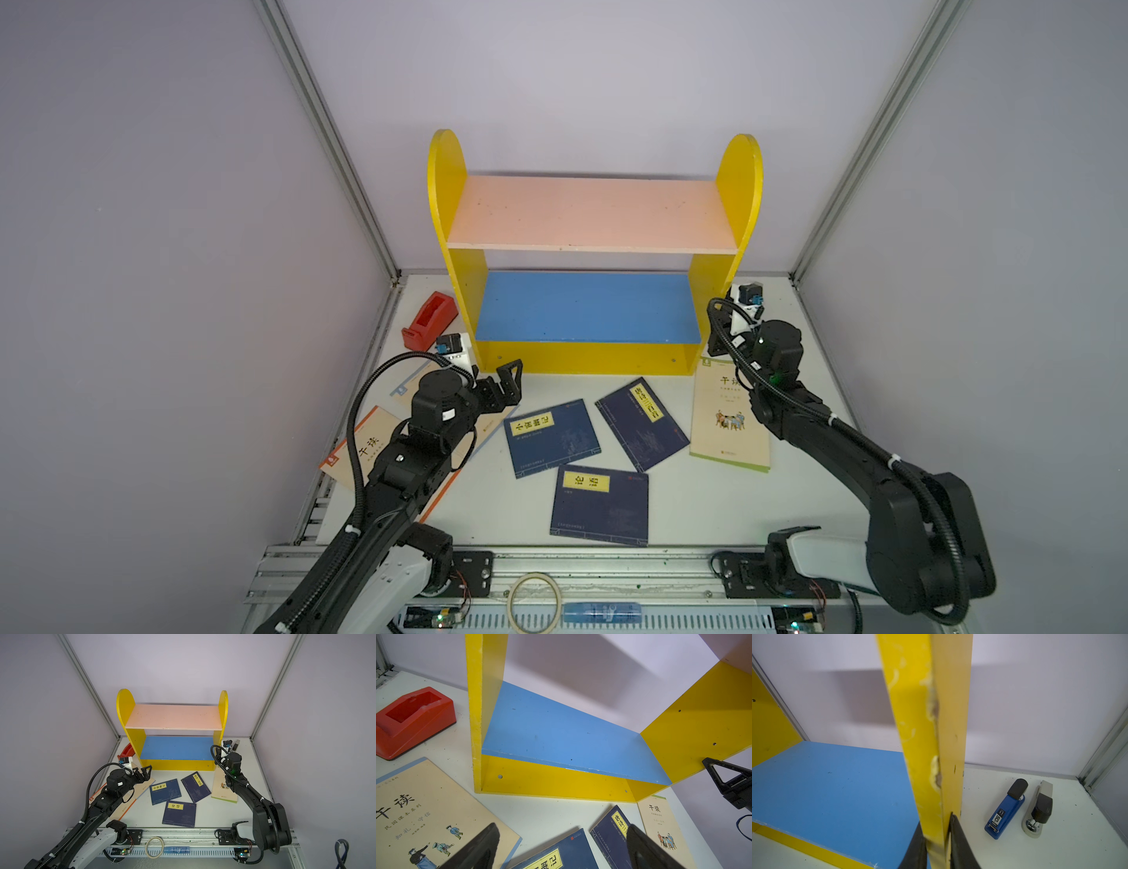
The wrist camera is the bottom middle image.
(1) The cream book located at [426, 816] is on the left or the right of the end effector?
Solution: It's left for the cream book located at [426, 816].
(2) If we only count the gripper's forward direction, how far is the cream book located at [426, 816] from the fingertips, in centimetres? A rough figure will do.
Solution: Around 10 centimetres to go.
